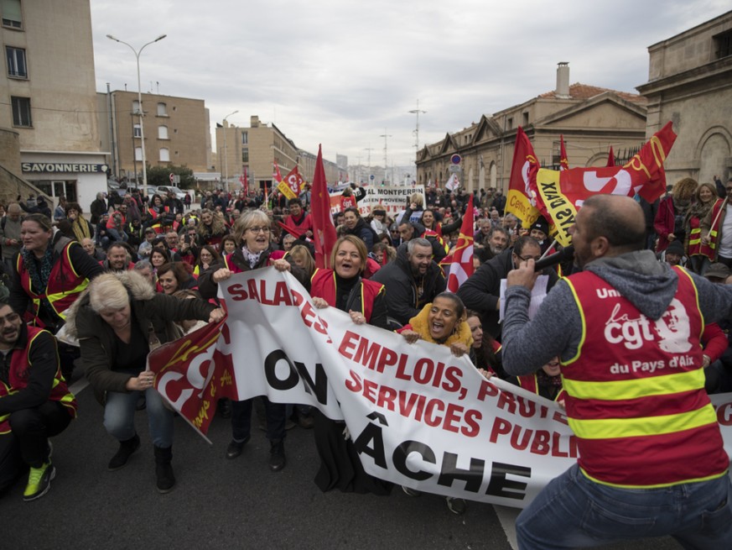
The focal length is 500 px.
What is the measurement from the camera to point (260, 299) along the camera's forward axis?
12.8 ft

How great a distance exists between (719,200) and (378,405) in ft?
22.3

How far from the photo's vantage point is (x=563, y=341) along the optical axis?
1865 mm

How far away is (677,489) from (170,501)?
3111 millimetres

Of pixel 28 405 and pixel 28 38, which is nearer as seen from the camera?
pixel 28 405

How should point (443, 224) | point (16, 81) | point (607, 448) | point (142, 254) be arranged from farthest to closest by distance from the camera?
point (16, 81), point (443, 224), point (142, 254), point (607, 448)

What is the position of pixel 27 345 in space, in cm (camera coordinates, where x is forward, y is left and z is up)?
(378, 254, -53)

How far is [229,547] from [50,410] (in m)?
1.87

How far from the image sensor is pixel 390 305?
4.82 meters

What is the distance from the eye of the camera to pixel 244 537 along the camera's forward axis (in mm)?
3119

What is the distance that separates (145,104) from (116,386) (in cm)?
7943

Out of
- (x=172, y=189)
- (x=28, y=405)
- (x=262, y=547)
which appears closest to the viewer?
(x=262, y=547)

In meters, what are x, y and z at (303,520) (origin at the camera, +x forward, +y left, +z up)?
(3.29, 0.40, -1.60)

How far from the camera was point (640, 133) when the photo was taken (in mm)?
34406

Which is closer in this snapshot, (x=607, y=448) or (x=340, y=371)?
(x=607, y=448)

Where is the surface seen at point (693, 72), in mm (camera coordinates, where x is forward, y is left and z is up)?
(16750, -10862, 6712)

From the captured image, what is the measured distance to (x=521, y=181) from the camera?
232 inches

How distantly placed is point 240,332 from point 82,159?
36830 millimetres

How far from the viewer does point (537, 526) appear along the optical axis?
78.4 inches

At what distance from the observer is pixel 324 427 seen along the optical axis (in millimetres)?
3656

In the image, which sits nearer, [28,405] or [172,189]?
[28,405]

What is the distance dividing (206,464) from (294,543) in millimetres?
1270

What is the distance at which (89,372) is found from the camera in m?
3.56
